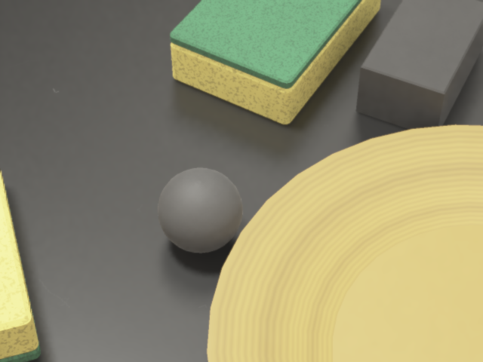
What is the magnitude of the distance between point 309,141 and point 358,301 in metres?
0.105

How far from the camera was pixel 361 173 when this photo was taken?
0.515 m

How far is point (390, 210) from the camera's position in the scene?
507 millimetres

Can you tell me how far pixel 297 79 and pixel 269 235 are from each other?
0.307 ft

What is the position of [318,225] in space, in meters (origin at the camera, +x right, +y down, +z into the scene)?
(0.036, 0.021, 0.496)

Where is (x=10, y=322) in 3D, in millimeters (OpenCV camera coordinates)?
(-96, 59, 440)

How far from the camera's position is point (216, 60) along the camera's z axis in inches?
21.60

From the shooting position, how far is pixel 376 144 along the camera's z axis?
0.524 metres

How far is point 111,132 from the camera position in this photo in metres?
0.554

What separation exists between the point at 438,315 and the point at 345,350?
0.153ft

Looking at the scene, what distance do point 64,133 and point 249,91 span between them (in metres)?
0.100

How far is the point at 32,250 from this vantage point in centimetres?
50.3

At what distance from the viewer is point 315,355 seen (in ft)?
1.497

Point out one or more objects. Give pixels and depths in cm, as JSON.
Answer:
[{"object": "block", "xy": [421, 62], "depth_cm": 53.9}]

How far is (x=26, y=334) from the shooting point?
1.466 feet

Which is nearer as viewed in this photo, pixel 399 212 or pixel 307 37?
pixel 399 212

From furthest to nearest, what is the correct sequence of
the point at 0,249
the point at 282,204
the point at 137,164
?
1. the point at 137,164
2. the point at 282,204
3. the point at 0,249

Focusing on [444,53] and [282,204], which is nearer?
[282,204]
